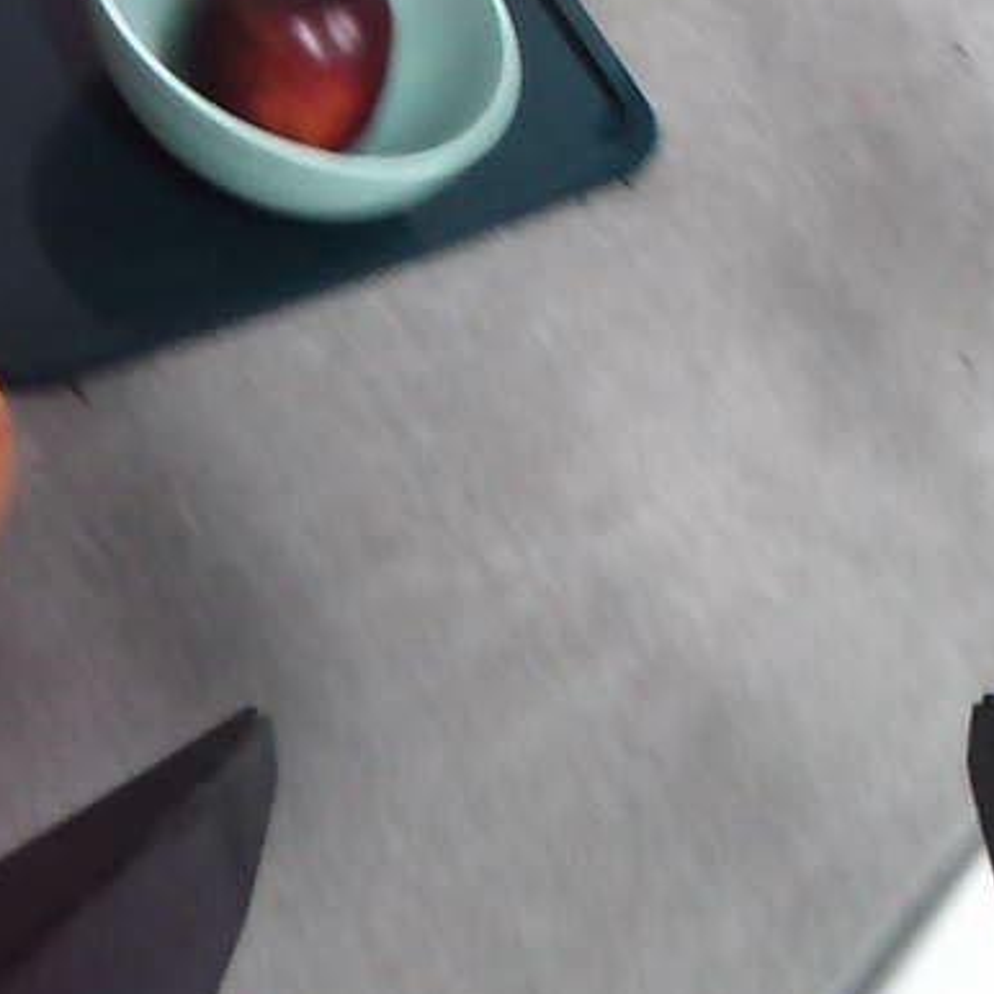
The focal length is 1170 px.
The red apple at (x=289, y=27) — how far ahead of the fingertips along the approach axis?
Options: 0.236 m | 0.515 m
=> 0.236 m
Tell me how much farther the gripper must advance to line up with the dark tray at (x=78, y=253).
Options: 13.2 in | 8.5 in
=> 8.5 in
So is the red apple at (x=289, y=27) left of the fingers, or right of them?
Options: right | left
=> left
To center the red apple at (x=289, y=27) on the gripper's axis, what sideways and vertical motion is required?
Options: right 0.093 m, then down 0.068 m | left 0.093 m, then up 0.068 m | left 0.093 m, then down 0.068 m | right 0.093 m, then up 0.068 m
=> left 0.093 m, then up 0.068 m
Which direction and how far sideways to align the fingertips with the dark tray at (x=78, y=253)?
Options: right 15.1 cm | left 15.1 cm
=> left 15.1 cm
